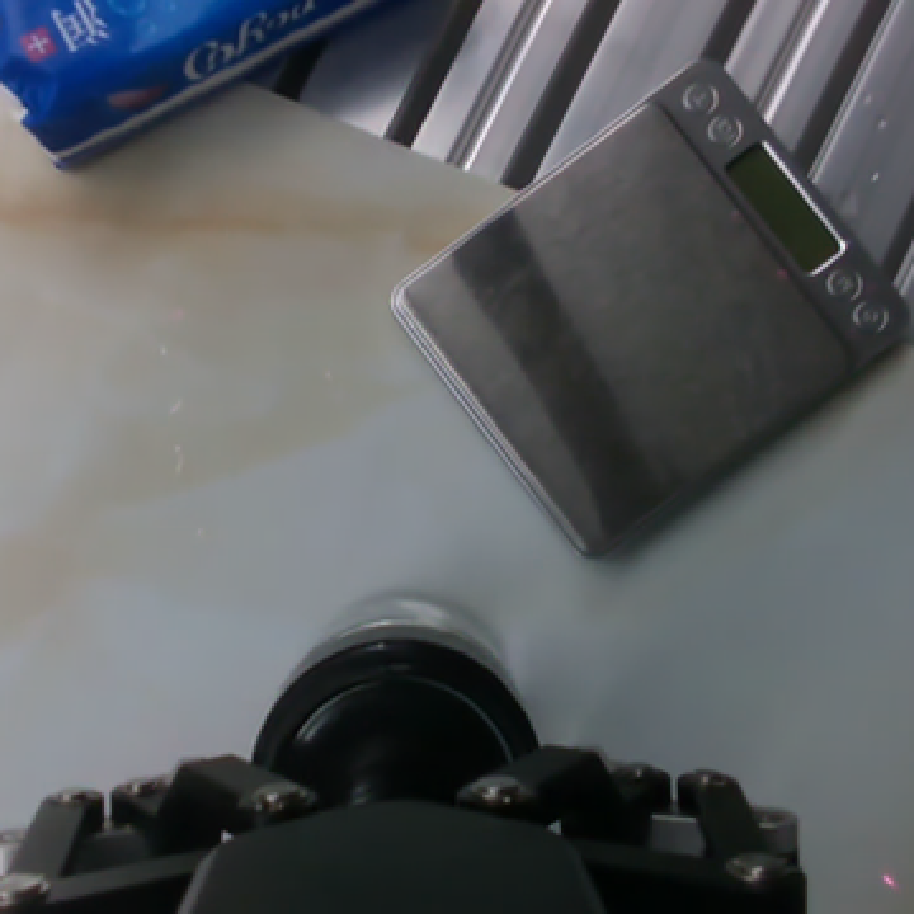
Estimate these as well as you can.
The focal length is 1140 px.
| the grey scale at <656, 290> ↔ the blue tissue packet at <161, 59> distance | 16.2 cm |
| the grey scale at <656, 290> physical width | 12.6 cm |
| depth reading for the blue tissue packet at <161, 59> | 33.4 cm |
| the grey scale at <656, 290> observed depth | 35.0 cm |
